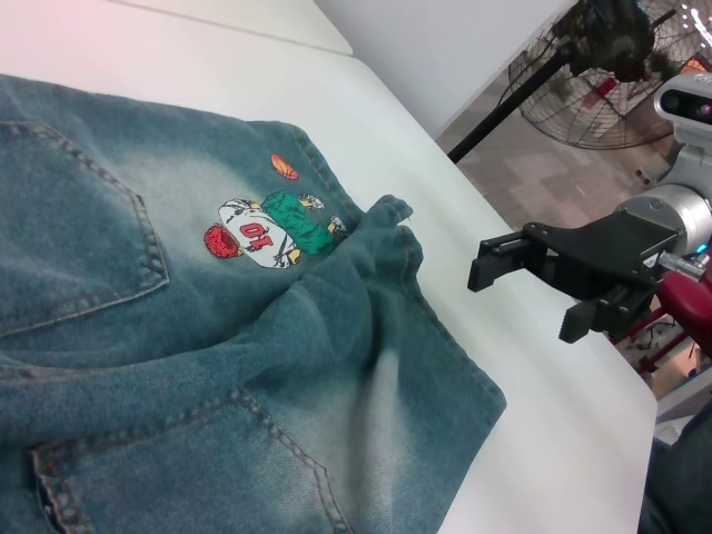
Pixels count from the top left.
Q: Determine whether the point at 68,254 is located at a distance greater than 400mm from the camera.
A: no
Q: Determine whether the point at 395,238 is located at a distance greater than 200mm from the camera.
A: yes
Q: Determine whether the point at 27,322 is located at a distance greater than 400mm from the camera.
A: no
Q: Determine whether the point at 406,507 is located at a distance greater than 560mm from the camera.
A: no
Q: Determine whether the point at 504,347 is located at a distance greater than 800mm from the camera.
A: no
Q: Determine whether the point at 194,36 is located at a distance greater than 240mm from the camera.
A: yes
